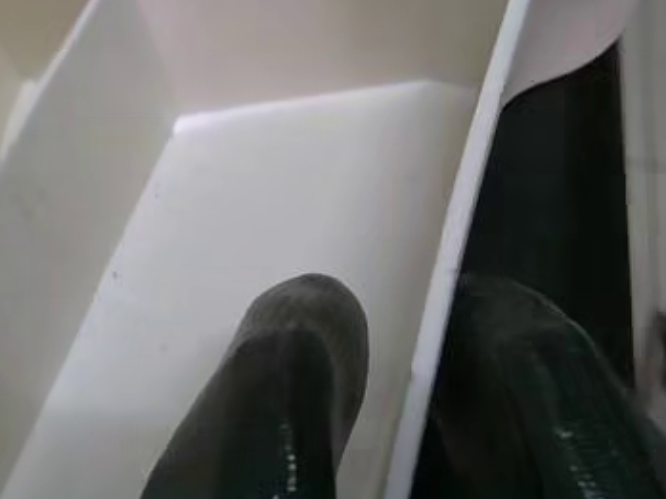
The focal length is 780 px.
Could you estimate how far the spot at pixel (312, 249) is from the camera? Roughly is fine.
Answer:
13cm
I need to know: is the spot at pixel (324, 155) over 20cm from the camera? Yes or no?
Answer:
no
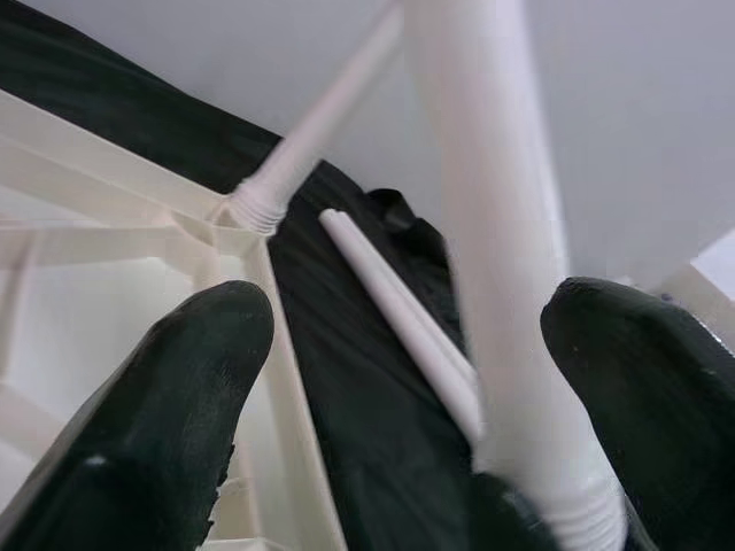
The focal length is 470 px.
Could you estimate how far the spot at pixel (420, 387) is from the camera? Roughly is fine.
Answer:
55cm
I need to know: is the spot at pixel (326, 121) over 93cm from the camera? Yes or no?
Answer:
no
